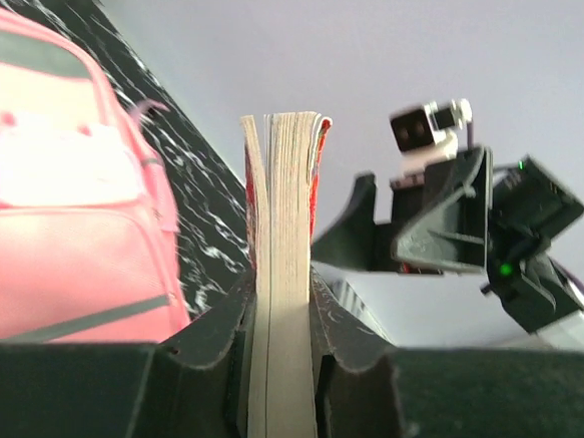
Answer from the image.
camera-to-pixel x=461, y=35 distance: 582 mm.
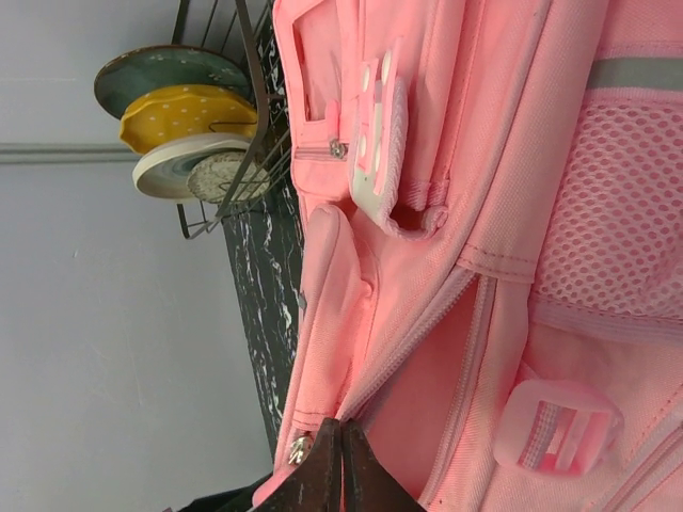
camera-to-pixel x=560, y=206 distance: 105 mm.
